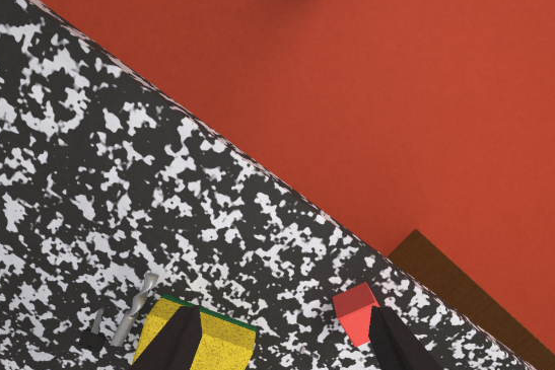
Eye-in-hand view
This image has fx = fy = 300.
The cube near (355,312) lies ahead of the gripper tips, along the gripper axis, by 10 centimetres.
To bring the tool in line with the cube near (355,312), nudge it right.
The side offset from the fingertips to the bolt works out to 2 centimetres to the right.
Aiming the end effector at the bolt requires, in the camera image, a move down.
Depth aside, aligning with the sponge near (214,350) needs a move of 6 centimetres to the left and 12 centimetres down.
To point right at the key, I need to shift 19 centimetres to the left and 13 centimetres down.
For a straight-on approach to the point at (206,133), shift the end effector 6 centimetres to the left and 6 centimetres up.
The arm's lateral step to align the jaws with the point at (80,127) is 16 centimetres to the left.
